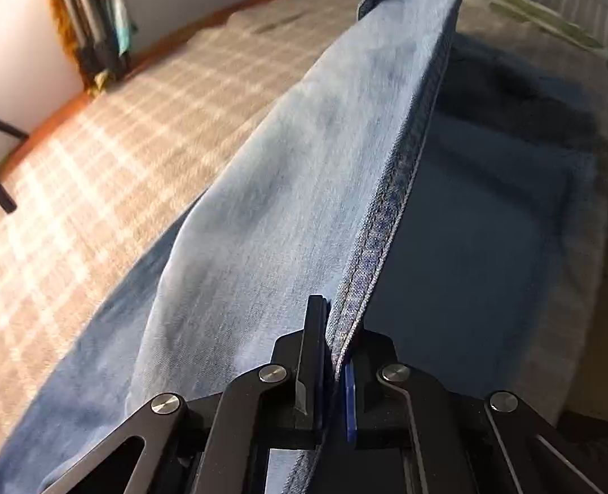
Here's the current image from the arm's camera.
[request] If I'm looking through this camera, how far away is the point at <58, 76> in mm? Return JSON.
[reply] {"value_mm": 367}
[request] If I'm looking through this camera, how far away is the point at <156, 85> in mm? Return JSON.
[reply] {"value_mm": 356}
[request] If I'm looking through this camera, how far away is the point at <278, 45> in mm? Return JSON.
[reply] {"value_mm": 376}
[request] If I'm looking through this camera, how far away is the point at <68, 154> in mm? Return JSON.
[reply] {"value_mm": 307}
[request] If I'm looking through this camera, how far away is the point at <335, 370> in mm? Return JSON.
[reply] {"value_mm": 88}
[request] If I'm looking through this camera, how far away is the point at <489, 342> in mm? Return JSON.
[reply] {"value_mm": 165}
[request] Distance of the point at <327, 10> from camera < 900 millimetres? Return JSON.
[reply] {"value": true}
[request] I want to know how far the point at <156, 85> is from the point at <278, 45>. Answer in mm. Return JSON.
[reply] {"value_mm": 155}
